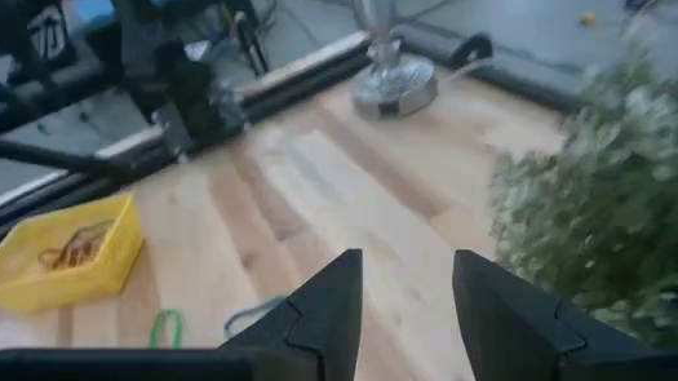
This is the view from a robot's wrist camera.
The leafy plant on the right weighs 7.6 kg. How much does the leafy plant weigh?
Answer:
7.6 kg
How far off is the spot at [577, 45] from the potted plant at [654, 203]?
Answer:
261.6 centimeters
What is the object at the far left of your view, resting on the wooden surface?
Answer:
It is a small yellow bin with some brownish bands inside.
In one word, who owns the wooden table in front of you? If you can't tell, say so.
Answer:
Unknown
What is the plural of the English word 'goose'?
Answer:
Geese
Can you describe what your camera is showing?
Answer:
My two black gripper fingers are over a wooden tabletop with a yellow bin, green loops, a leafy plant and a shiny metal base, with dark frame bars along the far edge.
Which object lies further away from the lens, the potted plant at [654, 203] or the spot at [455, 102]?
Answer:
the spot at [455, 102]
